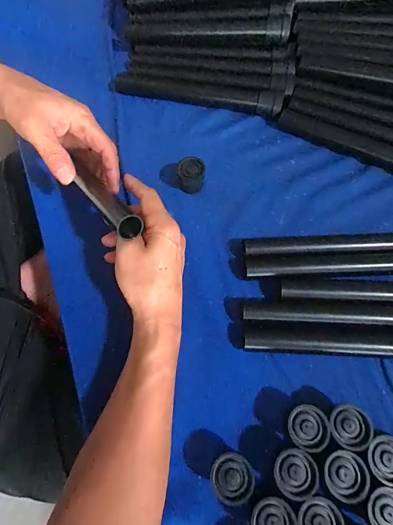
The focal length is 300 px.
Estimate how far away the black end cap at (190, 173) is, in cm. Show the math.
Opposite edges: (190, 156), (190, 194)
True size ≈ 4.9 cm
Apparent size = 194 − 156 = 38 px
Depth = focal length × true size / apparent size = 300 × 4.9 / 38 = 38.7 cm
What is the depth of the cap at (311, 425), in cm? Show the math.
Opposite edges: (309, 404), (309, 453)
True size ≈ 4.4 cm
Apparent size = 453 − 404 = 49 px
Depth = focal length × true size / apparent size = 300 × 4.4 / 49 = 26.9 cm
